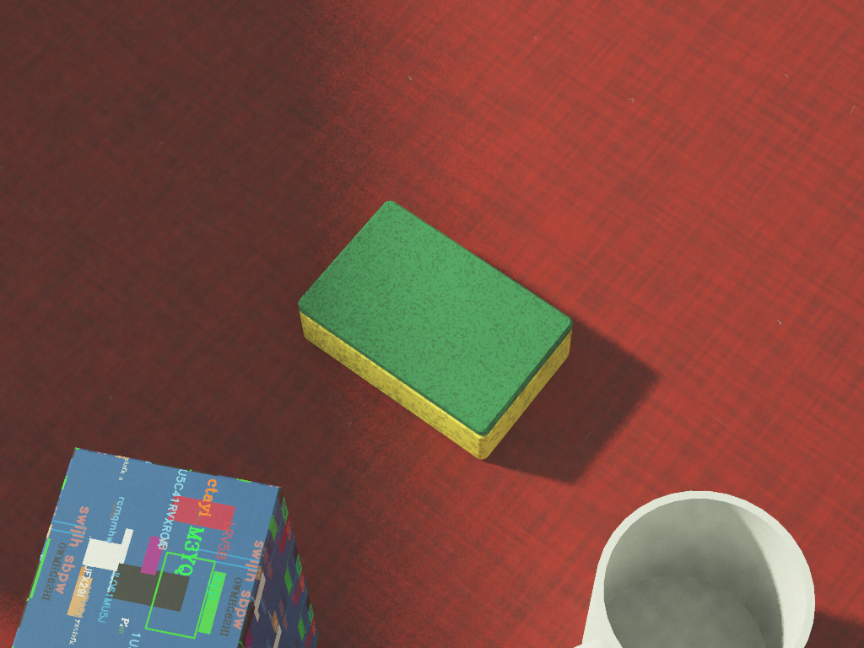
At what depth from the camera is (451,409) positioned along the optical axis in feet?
2.444

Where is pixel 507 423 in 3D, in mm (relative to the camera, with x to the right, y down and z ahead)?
(31, 41, 764)

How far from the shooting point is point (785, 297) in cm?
80.1

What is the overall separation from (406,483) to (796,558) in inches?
7.11

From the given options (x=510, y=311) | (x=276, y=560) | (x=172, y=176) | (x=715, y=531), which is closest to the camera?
(x=276, y=560)

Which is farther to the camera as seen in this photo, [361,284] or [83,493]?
[361,284]

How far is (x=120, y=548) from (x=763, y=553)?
9.58 inches

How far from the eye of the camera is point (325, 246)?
815 mm

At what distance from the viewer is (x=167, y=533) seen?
58.1 cm

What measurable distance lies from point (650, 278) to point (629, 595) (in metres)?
0.146

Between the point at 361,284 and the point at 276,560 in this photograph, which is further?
the point at 361,284

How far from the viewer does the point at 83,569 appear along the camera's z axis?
57.6cm

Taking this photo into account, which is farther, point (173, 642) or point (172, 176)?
point (172, 176)

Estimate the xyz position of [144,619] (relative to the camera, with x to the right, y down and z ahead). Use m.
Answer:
(-0.089, 0.091, 0.569)

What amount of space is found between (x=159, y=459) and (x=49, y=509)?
4.9 cm

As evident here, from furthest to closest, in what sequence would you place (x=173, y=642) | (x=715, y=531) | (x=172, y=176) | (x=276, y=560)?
1. (x=172, y=176)
2. (x=715, y=531)
3. (x=276, y=560)
4. (x=173, y=642)

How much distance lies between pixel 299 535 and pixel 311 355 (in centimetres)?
8.1

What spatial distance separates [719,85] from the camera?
849 mm

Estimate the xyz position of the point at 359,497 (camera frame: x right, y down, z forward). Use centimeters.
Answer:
(-3.0, 7.2, 76.4)

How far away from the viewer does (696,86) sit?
849 millimetres

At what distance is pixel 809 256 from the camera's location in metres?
0.809

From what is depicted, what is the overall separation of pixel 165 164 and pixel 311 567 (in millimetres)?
204

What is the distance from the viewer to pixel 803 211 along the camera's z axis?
819 millimetres
